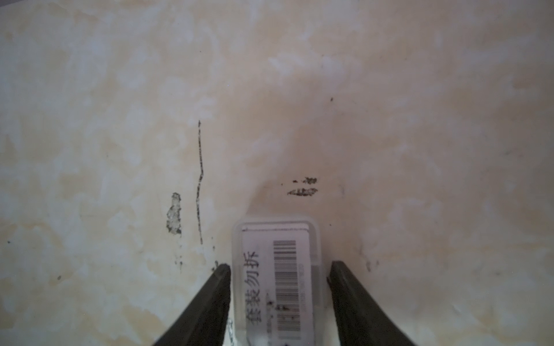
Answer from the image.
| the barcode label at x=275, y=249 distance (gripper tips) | 2 cm. |
